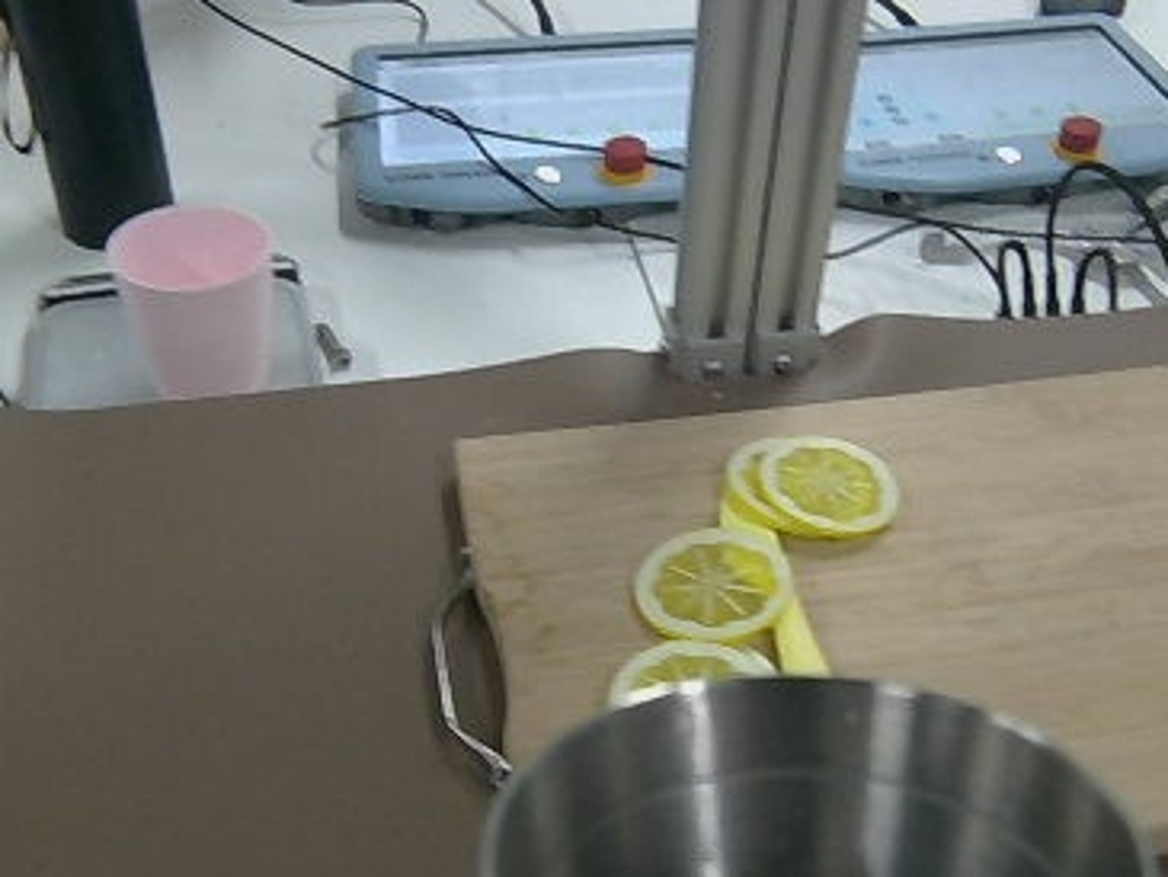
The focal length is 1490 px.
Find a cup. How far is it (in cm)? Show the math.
Pixel: (193, 264)
Edge pixels: (123, 302), (270, 302)
Apparent span = 270 - 123 = 147 px
True span: about 6.7 cm
Depth = focal length * true span / apparent span = 1490 * 6.7 / 147 = 67.9 cm
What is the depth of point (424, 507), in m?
0.607
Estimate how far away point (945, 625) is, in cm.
54.9
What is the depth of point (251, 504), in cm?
60.4
